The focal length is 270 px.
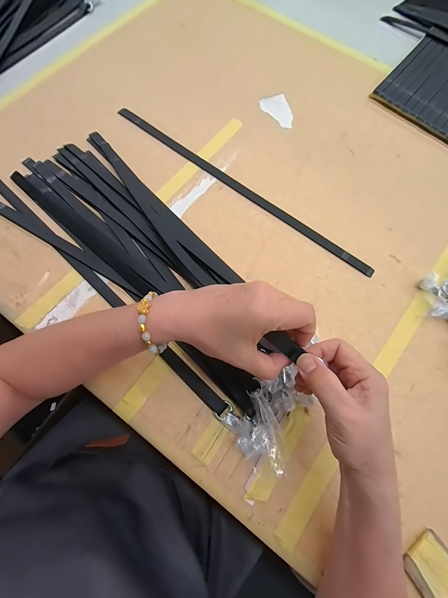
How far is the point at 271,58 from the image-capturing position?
1.734ft

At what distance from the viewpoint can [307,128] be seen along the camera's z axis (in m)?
0.482

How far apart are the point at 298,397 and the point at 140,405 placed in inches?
7.59

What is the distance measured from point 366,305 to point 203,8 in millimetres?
723

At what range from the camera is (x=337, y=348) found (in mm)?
254

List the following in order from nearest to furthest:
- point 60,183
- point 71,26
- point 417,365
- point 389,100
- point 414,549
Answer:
point 414,549
point 417,365
point 60,183
point 389,100
point 71,26

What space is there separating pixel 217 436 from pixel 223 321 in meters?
0.171

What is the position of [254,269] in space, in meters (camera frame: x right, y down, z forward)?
(0.046, -0.044, 0.392)

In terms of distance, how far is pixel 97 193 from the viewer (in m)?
0.419

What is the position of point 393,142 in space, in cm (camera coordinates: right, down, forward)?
(30.4, -28.0, 47.6)

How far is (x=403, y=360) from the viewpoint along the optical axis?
0.358 metres

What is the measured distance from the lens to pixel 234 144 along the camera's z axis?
1.535 ft

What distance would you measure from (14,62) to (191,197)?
1.499 feet

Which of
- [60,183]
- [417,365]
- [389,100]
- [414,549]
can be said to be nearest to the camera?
[414,549]

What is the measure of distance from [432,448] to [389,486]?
0.537 ft

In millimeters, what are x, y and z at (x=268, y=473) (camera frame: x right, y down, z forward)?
(51, 201, 306)

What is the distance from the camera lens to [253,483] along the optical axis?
0.986 feet

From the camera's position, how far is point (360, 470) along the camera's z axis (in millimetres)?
216

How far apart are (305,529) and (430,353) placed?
0.272 metres

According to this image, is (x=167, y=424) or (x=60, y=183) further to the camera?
(x=60, y=183)

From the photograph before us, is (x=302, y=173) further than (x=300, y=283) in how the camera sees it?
Yes

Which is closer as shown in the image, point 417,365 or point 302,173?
point 417,365

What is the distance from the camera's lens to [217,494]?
295 millimetres
